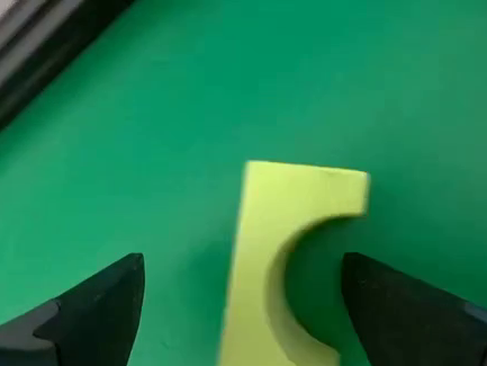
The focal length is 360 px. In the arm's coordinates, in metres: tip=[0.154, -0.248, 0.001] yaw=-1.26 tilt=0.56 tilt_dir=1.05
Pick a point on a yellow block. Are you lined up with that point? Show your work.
Yellow block: at (254, 282)
Going straight down, the gripper lands at: (244, 265)
Offset right in the image ~ 0.009 m
Offset up in the image ~ 0.000 m
Image right, in the arm's axes = (cos(yaw), sin(yaw)) = (cos(-1.26), sin(-1.26)) = (0.306, -0.952)
Image up, in the arm's axes = (-sin(yaw), cos(yaw)) = (0.952, 0.306)
Move = offset right * image right + offset up * image up = 0.009 * (0.306, -0.952) + 0.000 * (0.952, 0.306) = (0.003, -0.009) m
Target = tip + move = (0.154, -0.248) + (0.003, -0.009) = (0.157, -0.257) m
Length of the move = sqrt(0.003**2 + (-0.009)**2) = 0.009 m
Lined up (within 0.02 m)? 0.009 < 0.02, so yes
